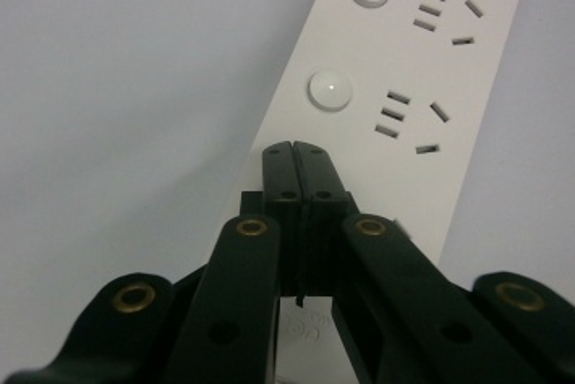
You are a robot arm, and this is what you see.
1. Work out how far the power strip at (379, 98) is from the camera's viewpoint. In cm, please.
About 11.8 centimetres.
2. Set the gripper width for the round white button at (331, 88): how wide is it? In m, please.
About 0.015 metres, judging by the image.
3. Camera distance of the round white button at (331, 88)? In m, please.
Roughly 0.117 metres.
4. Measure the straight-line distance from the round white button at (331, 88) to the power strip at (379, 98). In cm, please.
About 1.7 centimetres.
